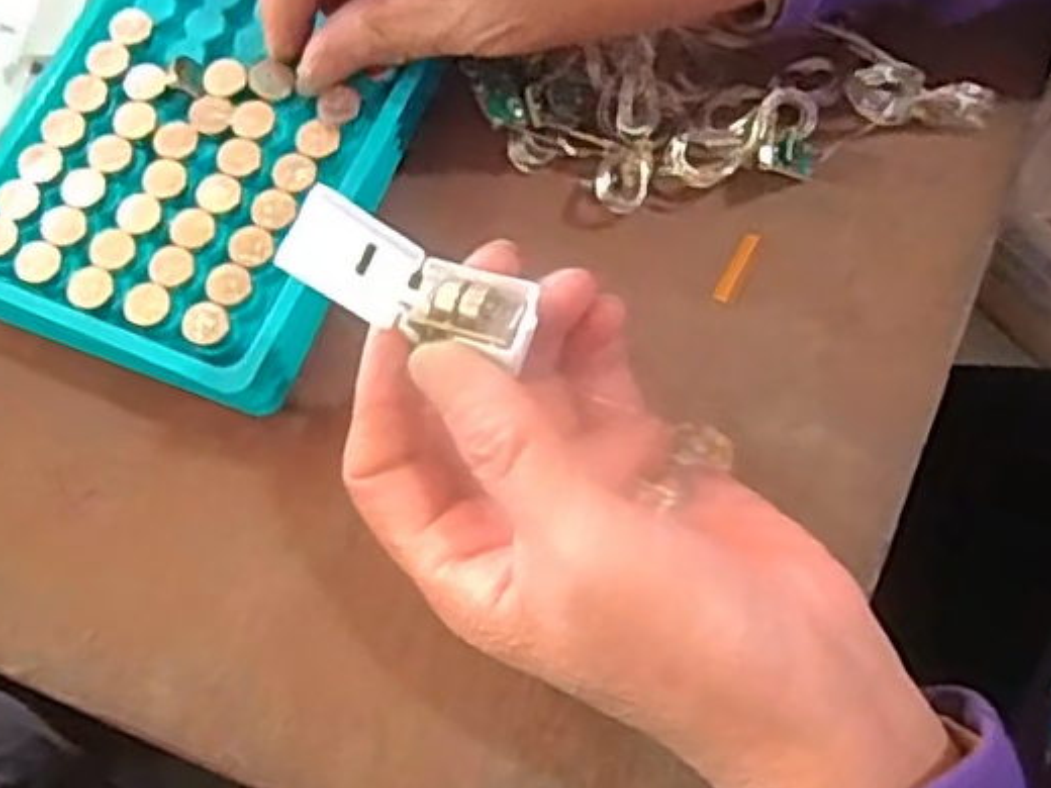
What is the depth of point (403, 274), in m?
0.23
